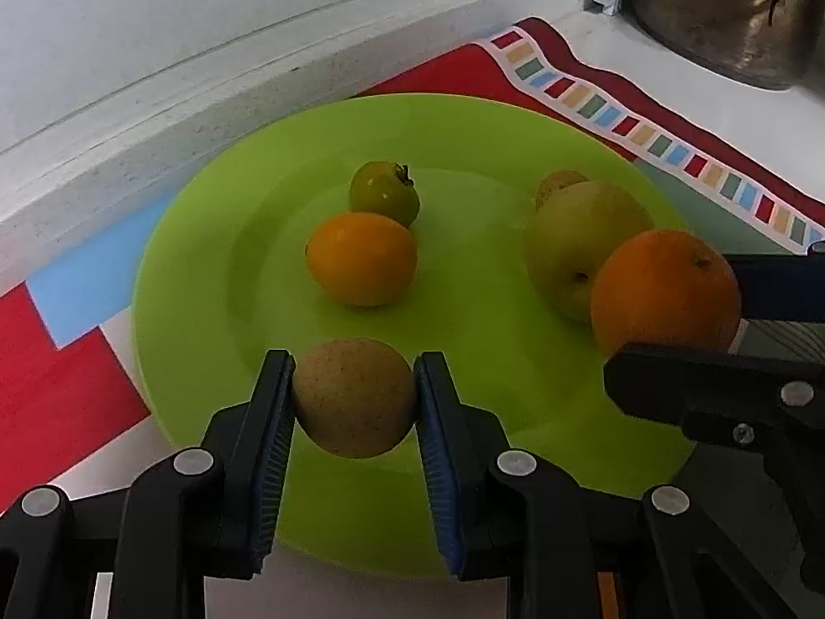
Input: Roughly how far is the green plate near [192, 270] from the brown kiwi near [354, 396] in the actual scene?
Output: approximately 0.106 m
Input: Estimate the brown kiwi's real width, not how big it looks in the image.
Output: approximately 0.025 m
Input: The steel pot — depth?
Output: approximately 0.299 m
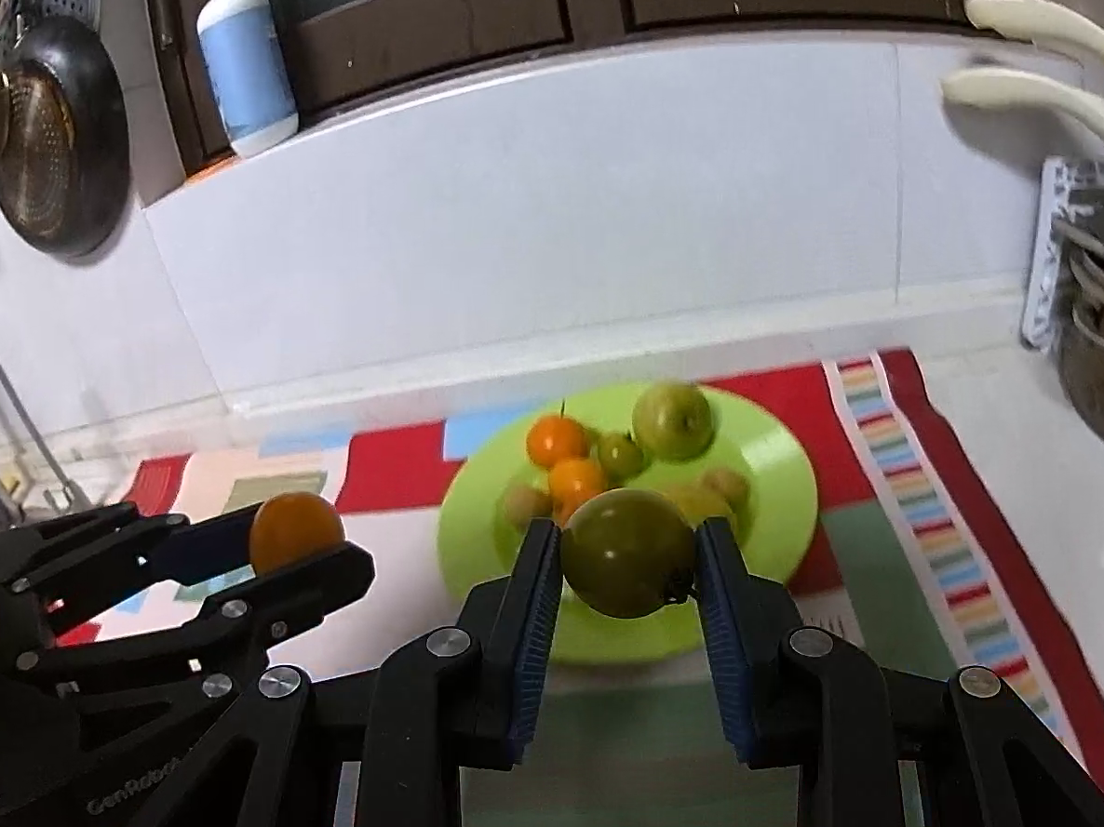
Input: Roughly how far is the plate near [783, 473] from the dark green round fruit near [626, 551] in the actual scene?
Output: approximately 0.229 m
Input: Estimate the dark green round fruit's real width, not how big it looks in the image.
Output: approximately 0.028 m
Input: The plate — depth?
Output: approximately 0.318 m
